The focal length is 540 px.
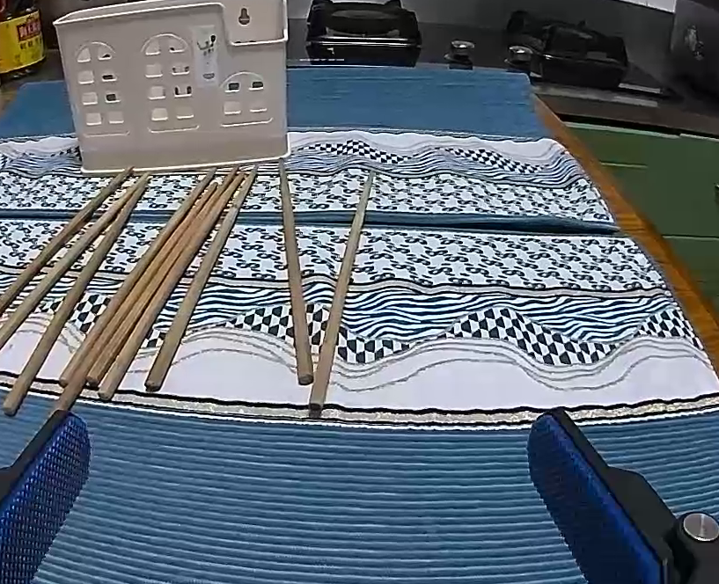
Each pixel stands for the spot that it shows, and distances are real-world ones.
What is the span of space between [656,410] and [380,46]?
81.6 cm

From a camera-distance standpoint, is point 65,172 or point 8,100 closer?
point 65,172

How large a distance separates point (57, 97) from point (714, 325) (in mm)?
744

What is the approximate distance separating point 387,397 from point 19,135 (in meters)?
0.53

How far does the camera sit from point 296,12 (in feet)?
3.67

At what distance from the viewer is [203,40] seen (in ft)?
1.24

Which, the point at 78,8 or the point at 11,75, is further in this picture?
the point at 78,8

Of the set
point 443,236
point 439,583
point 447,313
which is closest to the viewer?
point 439,583

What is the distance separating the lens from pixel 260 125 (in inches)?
17.17

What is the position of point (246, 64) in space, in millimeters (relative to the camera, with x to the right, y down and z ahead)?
(-88, -182, 401)

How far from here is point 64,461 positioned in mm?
93

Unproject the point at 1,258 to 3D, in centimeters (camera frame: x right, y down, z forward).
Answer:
(-26.1, -2.2, 33.5)

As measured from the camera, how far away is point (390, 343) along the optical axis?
0.962ft

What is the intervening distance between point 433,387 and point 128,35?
1.125 ft

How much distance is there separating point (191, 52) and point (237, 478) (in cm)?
32.3

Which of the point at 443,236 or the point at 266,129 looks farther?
the point at 266,129

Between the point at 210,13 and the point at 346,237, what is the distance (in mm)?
203

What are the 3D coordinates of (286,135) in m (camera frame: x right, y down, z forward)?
(-0.062, -0.136, 0.453)

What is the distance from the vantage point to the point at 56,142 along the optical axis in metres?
0.49

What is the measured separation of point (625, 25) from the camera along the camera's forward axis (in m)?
1.14

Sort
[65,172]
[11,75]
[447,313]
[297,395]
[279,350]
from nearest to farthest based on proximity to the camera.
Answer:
1. [297,395]
2. [279,350]
3. [447,313]
4. [65,172]
5. [11,75]

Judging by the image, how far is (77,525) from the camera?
19.5 cm

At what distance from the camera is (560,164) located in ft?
1.54
